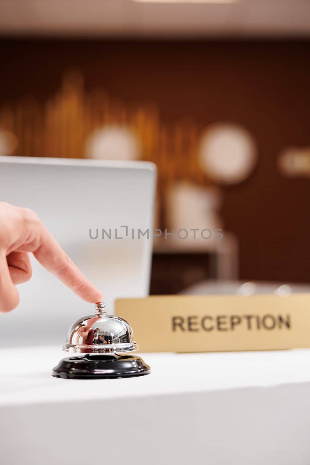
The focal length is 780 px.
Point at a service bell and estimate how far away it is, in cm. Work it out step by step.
Location: (100, 349)
Edge pixels: (64, 350), (137, 347)
Apparent size = √((137 − 64)² + (350 − 347)²) = 73 px
Real size ≈ 6.5 cm
Depth = focal length × real size ÷ apparent size = 780 × 6.5 ÷ 73 = 69.5 cm
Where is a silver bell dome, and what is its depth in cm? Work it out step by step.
Location: (100, 334)
Edge pixels: (68, 335), (133, 334)
Apparent size = √((133 − 68)² + (335 − 334)²) = 65 px
Real size ≈ 5.8 cm
Depth = focal length × real size ÷ apparent size = 780 × 5.8 ÷ 65 = 69.6 cm
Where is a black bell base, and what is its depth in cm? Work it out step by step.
Location: (100, 367)
Edge pixels: (53, 368), (148, 365)
Apparent size = √((148 − 53)² + (368 − 365)²) = 95 px
Real size ≈ 8.3 cm
Depth = focal length × real size ÷ apparent size = 780 × 8.3 ÷ 95 = 68.1 cm
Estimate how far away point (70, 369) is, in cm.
68.1
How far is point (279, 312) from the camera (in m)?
0.850
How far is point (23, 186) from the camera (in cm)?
93.6
